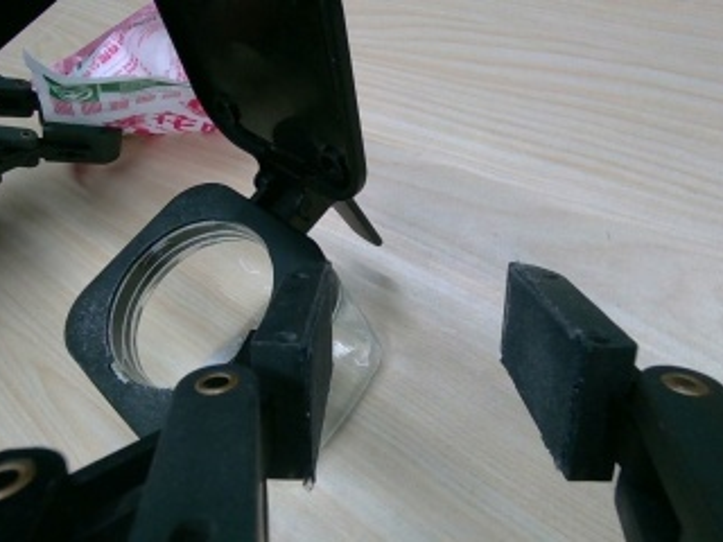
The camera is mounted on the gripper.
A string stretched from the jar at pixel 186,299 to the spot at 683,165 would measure 249 millimeters.
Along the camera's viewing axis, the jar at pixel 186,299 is 258 millimeters out.
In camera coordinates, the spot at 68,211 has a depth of 318 millimeters.
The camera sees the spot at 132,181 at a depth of 314 millimeters.
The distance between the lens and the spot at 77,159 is 294 millimeters.
